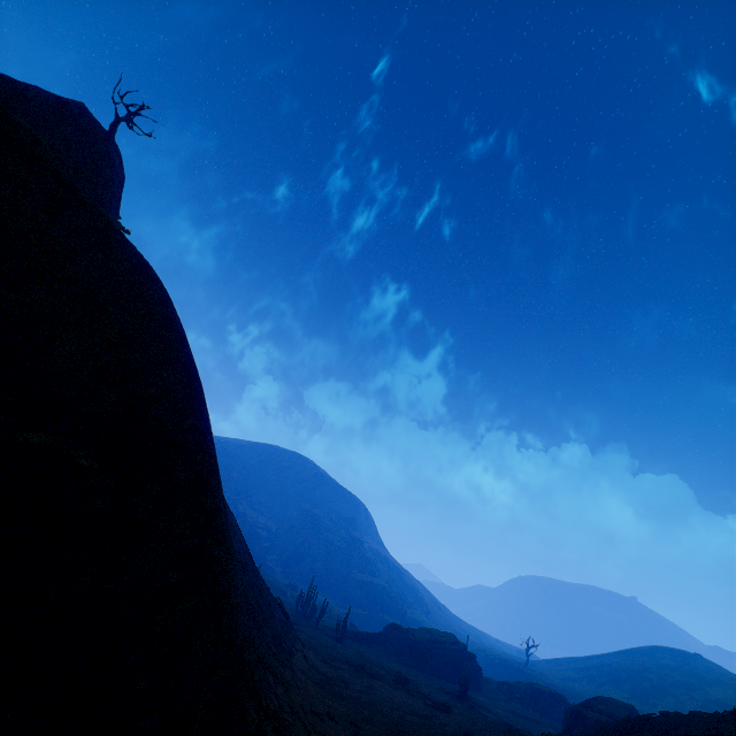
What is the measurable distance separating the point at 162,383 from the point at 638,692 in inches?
3975

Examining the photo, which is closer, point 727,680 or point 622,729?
point 622,729

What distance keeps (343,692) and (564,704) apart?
157ft

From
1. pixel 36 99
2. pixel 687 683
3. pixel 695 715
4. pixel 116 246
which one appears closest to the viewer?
pixel 116 246

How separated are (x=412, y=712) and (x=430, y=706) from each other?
577 centimetres

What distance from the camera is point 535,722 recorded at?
42062 millimetres

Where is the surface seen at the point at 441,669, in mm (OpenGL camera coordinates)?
(9525, -39375, -48000)

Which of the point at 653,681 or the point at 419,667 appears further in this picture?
the point at 653,681

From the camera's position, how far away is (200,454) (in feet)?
34.8

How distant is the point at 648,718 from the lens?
19.8m

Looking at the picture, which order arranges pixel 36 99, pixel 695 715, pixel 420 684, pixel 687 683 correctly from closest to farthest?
pixel 36 99, pixel 695 715, pixel 420 684, pixel 687 683

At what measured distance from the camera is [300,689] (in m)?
16.5

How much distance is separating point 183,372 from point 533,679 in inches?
3695

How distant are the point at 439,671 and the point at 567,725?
21.8 m

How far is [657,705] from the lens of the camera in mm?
64625

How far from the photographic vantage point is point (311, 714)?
1427 cm

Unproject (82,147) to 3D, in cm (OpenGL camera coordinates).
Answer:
(-1338, 1031, -1723)

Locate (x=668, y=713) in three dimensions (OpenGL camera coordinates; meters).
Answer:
(16.14, -18.55, -19.75)

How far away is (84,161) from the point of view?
55.7 feet

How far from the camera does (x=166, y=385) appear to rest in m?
11.1

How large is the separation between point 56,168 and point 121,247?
274 centimetres

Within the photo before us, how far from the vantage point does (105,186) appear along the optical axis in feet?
59.8

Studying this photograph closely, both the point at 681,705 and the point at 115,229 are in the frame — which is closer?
the point at 115,229
